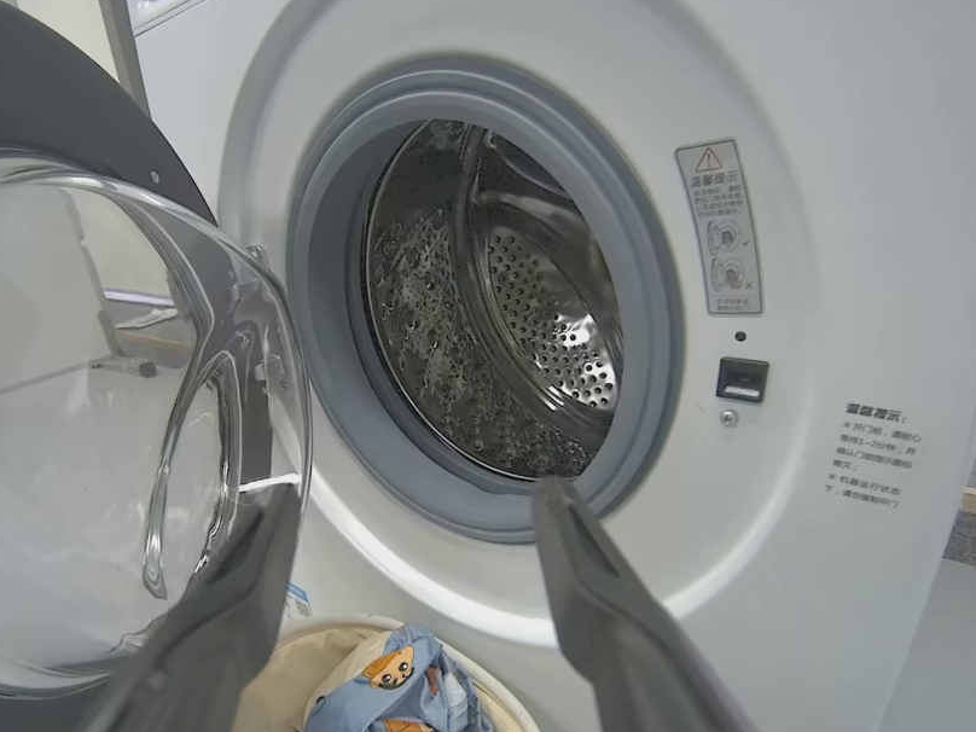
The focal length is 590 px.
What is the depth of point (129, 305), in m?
0.378
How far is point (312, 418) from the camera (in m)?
0.575
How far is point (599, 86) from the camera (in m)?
0.301
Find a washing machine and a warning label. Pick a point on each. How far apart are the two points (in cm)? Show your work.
Washing machine: pixel (637, 213), depth ≈ 31.0 cm
Warning label: pixel (706, 161), depth ≈ 28.3 cm
Gap in the image plane ≈ 2.9 cm
Depth gap = 31.0 − 28.3 = 2.7 cm
Total distance = √(gap in the image plane² + depth gap²) = √(2.9² + 2.7²) = 4.0 cm
